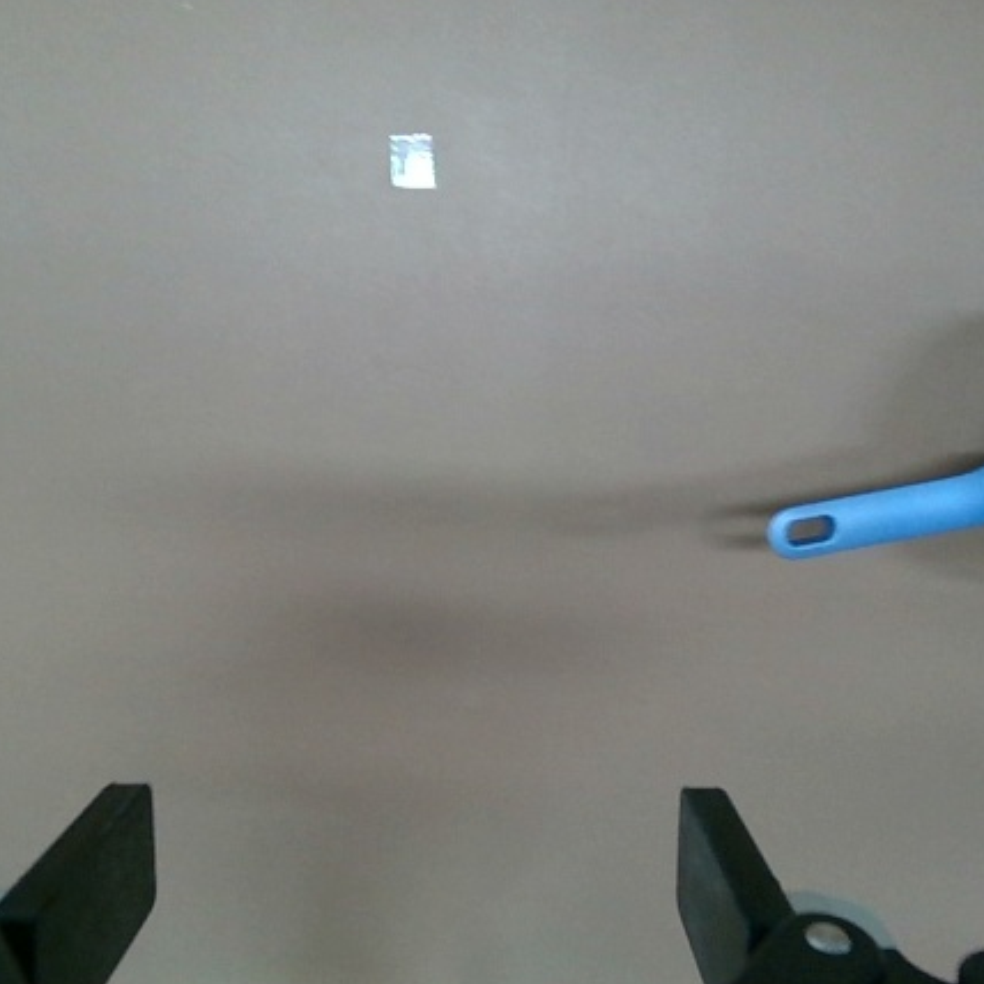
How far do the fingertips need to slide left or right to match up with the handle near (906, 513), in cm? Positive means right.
24.2

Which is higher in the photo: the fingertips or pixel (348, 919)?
the fingertips

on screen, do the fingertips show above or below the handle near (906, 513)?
below

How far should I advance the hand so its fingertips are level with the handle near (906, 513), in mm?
317

